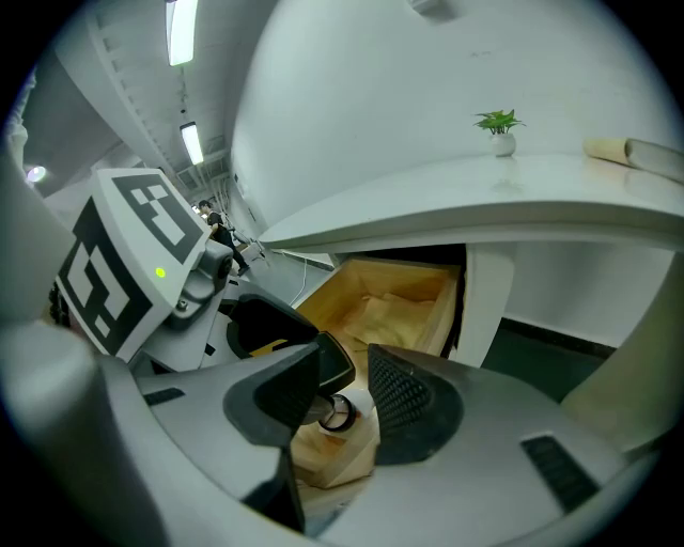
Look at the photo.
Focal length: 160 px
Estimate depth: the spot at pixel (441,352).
roughly 20.0 centimetres
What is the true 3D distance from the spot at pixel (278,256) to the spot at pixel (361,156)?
roughly 295.0 centimetres
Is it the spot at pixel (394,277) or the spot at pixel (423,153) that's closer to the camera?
the spot at pixel (394,277)
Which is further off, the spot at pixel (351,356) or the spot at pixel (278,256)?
the spot at pixel (278,256)
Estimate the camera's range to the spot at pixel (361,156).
roughly 70.4 centimetres
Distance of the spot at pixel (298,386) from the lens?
roughly 8.2 centimetres
